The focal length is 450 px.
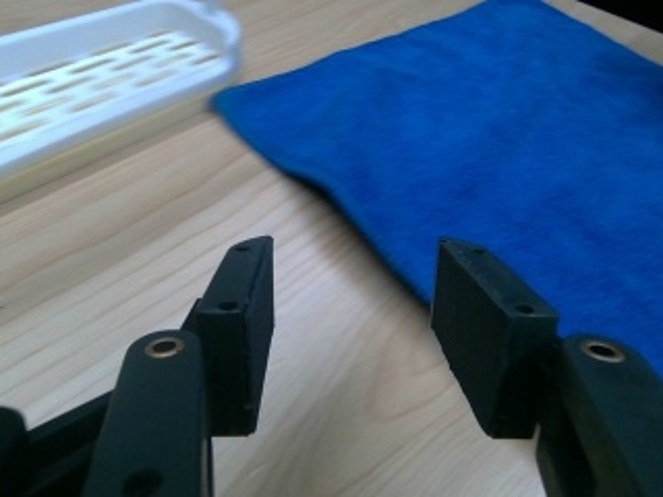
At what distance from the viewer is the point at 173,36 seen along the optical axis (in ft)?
0.754

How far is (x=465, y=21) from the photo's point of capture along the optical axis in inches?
12.57

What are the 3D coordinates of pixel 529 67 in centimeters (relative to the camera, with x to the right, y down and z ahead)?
(12.3, -11.3, 28.5)

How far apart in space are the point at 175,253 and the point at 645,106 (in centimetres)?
28.3

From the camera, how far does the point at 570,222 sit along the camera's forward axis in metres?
0.199

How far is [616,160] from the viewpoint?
23.4 centimetres

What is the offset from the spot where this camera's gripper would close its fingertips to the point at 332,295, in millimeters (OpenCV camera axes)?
(-5, 15, 50)

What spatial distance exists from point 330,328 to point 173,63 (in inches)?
5.99

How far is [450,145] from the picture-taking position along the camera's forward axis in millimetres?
221

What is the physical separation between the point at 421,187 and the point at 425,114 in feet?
0.186

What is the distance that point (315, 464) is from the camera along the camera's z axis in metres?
0.126

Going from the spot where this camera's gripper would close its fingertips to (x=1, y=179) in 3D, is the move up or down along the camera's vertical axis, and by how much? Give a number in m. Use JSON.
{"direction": "up", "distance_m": 0.027}

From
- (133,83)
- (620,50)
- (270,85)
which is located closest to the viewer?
(133,83)

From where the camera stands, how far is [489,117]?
242 millimetres

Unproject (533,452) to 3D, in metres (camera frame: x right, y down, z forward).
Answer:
(0.061, 0.062, 0.138)

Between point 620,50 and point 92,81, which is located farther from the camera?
point 620,50

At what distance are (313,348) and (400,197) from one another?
7.8cm

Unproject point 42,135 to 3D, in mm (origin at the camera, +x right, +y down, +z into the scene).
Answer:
(-111, -43, 167)

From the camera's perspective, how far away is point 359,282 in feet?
0.550

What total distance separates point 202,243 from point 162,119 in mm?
70

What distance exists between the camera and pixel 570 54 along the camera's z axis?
30.6 centimetres

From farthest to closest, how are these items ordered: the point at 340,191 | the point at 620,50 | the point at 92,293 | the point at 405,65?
the point at 620,50 > the point at 405,65 > the point at 340,191 > the point at 92,293

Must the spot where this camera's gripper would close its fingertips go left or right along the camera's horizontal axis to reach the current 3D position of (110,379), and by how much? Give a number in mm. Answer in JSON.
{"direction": "left", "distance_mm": 70}

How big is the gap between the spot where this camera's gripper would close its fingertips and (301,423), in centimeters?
5.5

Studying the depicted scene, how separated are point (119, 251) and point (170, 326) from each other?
0.037 m

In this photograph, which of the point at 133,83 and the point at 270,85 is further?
the point at 270,85

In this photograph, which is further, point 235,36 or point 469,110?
point 469,110
